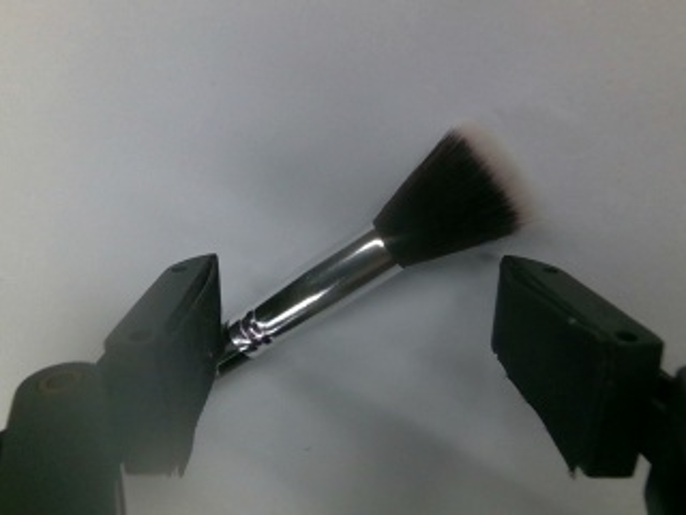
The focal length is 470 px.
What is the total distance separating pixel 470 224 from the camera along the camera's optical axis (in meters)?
0.085

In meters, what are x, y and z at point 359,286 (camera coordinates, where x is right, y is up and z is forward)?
(0.003, -0.006, 0.099)

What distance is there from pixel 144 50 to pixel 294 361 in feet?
0.313

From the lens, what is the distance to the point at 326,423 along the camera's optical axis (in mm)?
127

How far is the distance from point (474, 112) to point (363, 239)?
4.2cm

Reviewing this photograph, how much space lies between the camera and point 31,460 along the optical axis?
0.158 ft

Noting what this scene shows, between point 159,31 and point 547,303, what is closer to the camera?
point 547,303

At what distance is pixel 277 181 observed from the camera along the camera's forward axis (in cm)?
12.2

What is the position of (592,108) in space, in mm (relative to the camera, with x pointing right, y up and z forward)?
(55, 33, 105)

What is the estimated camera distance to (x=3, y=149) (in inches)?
5.49

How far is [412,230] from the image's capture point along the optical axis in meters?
0.087

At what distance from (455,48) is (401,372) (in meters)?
0.080

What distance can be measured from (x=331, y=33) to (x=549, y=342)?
8.6 centimetres

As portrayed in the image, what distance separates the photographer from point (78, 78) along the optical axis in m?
0.131

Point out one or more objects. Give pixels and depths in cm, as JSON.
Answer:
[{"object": "makeup brush", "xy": [367, 262], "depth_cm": 9.6}]

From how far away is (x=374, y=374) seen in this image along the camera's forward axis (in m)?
0.123

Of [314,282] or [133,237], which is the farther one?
[133,237]
